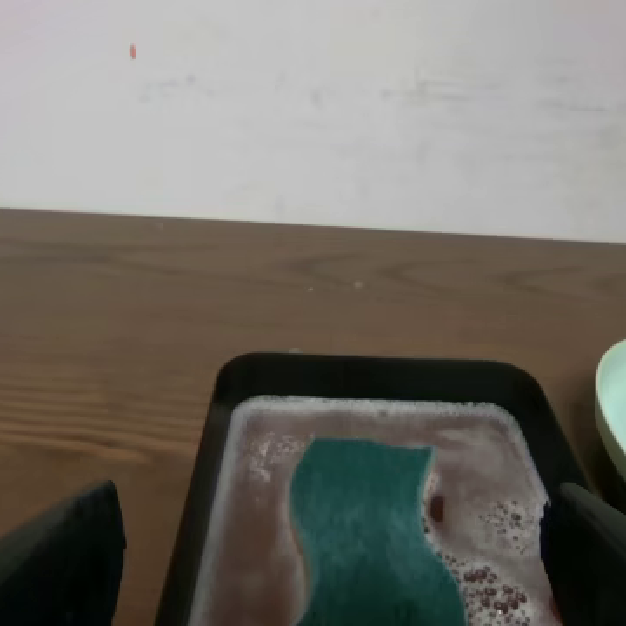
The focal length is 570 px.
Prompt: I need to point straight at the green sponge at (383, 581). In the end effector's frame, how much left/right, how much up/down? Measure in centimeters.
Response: The gripper should go 2.1 centimeters right and 13.0 centimeters down.

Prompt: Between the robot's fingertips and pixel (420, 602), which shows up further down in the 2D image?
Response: In the 2D image, pixel (420, 602) appears further down.

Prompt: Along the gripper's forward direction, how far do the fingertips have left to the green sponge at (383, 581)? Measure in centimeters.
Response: I'd say 9.0 centimeters.

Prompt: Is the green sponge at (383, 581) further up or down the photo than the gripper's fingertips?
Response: In the photo, the green sponge at (383, 581) appears further down.

